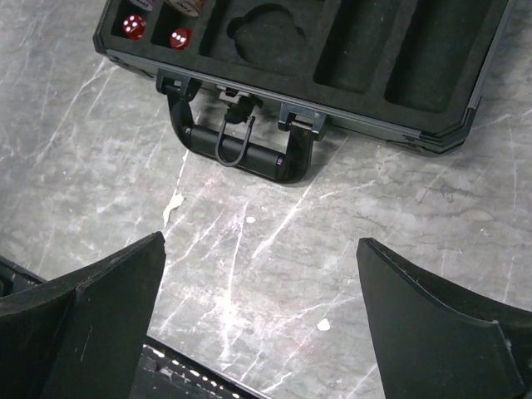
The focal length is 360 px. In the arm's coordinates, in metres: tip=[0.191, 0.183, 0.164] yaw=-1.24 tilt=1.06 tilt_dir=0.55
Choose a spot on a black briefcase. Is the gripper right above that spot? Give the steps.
Black briefcase: at (371, 66)
Spot straight below the gripper: (336, 247)
Offset right in the image ≈ 0.036 m
Offset up in the image ≈ 0.129 m
Image right, in the arm's axes = (cos(yaw), sin(yaw)) = (cos(-1.24), sin(-1.24)) = (0.325, -0.946)
Image up, in the arm's axes = (-sin(yaw), cos(yaw)) = (0.946, 0.325)
Move = offset right · image right + offset up · image up = 0.036 · (0.325, -0.946) + 0.129 · (0.946, 0.325) = (0.134, 0.008) m
New position = tip + move = (0.191, 0.183) + (0.134, 0.008) = (0.325, 0.191) m
Distance to move = √(0.134² + 0.008²) = 0.134 m
Lined up (within 0.02 m)? 0.134 ≥ 0.02, so no
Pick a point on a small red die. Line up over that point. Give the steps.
Small red die: at (133, 24)
Spot straight below the gripper: (336, 247)
Offset right in the image ≈ -0.171 m
Offset up in the image ≈ 0.202 m
Image right, in the arm's axes = (cos(yaw), sin(yaw)) = (cos(-1.24), sin(-1.24)) = (0.325, -0.946)
Image up, in the arm's axes = (-sin(yaw), cos(yaw)) = (0.946, 0.325)
Move = offset right · image right + offset up · image up = -0.171 · (0.325, -0.946) + 0.202 · (0.946, 0.325) = (0.136, 0.227) m
New position = tip + move = (0.191, 0.183) + (0.136, 0.227) = (0.327, 0.410) m
Distance to move = √(0.136² + 0.227²) = 0.265 m
Already lined up (within 0.02 m)? 0.265 ≥ 0.02, so no
